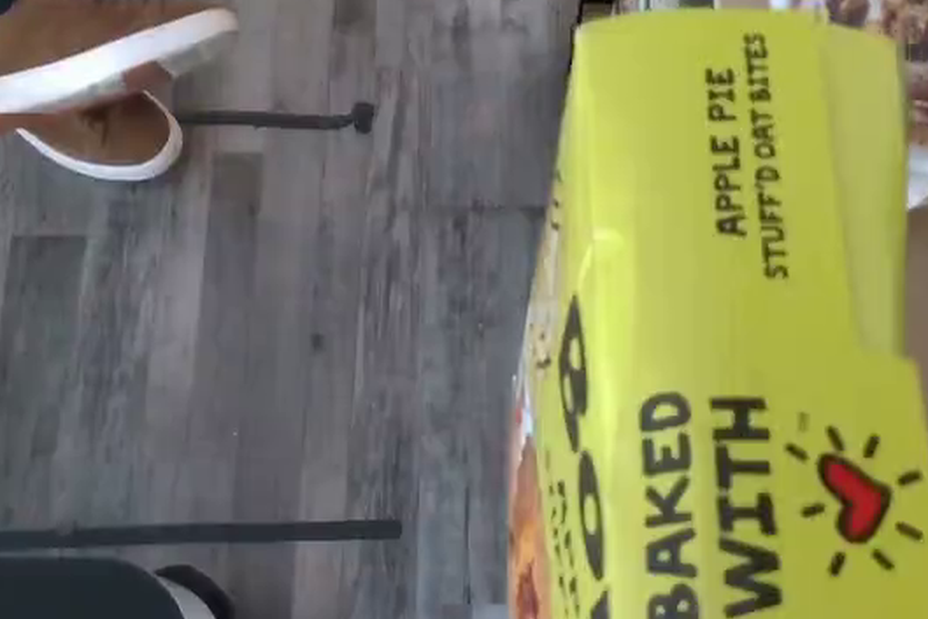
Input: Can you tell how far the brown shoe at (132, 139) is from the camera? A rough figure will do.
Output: About 1.14 m.
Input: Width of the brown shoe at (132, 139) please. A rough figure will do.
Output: About 0.08 m.
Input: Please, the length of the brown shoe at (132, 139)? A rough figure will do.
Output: About 0.14 m.
